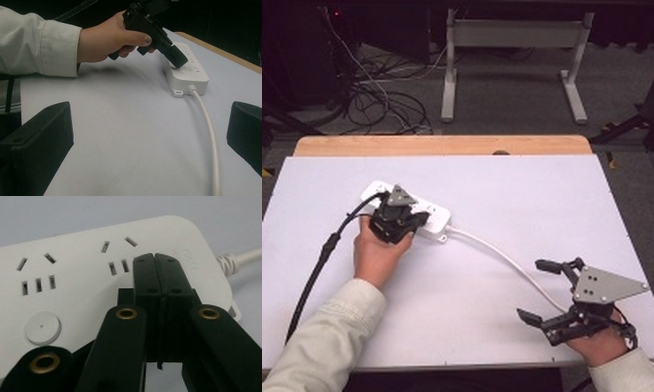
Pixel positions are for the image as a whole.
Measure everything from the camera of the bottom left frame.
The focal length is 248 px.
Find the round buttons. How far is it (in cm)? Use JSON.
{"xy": [43, 327], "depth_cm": 10.6}
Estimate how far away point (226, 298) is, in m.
0.12
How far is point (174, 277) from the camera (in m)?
0.09
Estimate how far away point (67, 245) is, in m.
0.13
